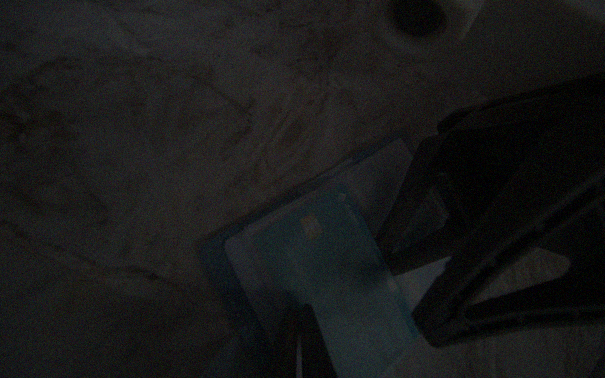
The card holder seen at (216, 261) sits 3.8 in from the camera.
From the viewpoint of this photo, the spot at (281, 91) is 5.4 in away.
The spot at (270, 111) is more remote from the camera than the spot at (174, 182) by 1.1 in.
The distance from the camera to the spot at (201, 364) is 3.5 in.
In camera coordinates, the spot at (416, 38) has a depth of 3.4 in.
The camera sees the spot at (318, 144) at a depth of 5.4 in.
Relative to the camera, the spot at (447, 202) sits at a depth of 4.8 in.
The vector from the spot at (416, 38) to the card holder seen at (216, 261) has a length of 4.8 in.
